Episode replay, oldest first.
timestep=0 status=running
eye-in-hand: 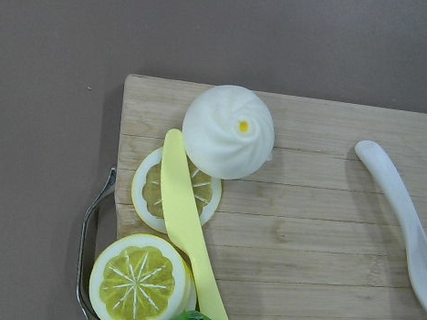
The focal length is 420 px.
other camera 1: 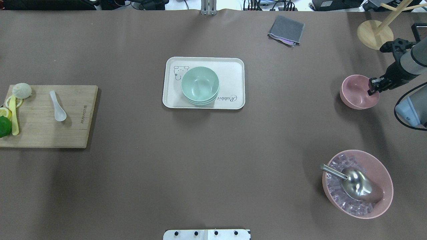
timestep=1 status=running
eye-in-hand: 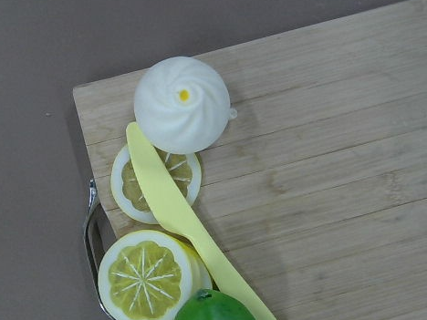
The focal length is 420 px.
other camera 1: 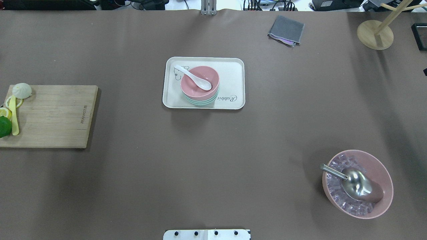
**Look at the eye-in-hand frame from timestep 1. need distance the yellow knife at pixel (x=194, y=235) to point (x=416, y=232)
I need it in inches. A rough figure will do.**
Around 6 in.

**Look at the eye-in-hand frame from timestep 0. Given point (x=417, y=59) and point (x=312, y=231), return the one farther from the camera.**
Point (x=417, y=59) is further away.

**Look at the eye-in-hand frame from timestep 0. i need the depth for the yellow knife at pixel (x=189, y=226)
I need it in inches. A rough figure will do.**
10 in, roughly.

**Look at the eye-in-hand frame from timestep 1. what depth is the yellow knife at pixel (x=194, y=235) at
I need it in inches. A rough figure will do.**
Around 10 in.

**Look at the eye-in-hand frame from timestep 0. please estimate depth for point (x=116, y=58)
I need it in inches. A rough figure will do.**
That's 11 in.

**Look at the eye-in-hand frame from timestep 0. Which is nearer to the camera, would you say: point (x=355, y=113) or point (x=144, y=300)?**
Point (x=144, y=300) is in front.

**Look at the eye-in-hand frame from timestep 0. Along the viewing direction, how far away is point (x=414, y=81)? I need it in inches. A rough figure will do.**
Point (x=414, y=81) sits about 14 in away.

